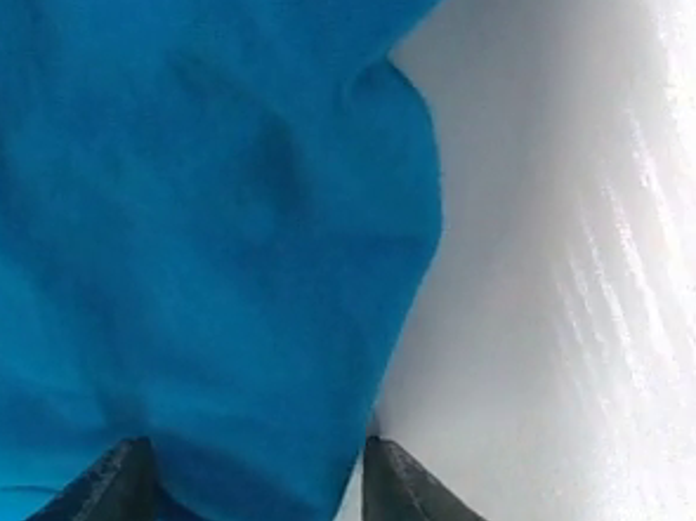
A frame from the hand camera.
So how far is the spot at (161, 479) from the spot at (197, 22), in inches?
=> around 2.9 in
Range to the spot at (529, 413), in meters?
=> around 0.138 m
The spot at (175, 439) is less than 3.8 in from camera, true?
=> no
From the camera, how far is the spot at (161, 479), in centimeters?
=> around 15.2 cm
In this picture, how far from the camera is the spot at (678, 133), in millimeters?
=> around 119 mm
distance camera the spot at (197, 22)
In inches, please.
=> around 4.9 in
